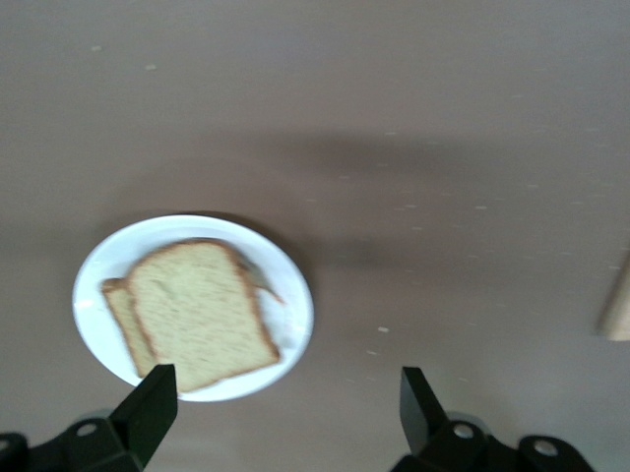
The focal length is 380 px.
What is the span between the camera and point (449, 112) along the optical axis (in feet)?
1.124

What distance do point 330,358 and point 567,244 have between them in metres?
0.298

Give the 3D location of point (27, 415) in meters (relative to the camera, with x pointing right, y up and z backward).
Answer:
(-0.348, -0.214, -0.453)

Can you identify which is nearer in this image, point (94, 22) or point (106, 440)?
point (106, 440)

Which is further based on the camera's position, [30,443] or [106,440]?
[30,443]

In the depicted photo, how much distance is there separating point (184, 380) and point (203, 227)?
0.152m

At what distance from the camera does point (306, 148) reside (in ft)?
1.132

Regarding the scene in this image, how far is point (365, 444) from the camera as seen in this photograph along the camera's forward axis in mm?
533

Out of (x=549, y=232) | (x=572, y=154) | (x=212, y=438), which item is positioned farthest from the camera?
(x=212, y=438)

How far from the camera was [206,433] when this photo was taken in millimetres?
494

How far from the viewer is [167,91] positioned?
0.313m

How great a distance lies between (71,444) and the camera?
99 millimetres

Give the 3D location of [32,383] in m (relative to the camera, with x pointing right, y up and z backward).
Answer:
(-0.327, -0.168, -0.433)

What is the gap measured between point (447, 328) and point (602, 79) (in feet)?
0.969

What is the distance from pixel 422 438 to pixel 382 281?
0.989ft

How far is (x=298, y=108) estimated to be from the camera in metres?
0.329

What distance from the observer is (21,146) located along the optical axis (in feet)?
1.055

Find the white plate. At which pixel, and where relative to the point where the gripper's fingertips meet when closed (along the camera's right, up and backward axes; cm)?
[293,318], offset (-1.3, -2.3, -22.8)
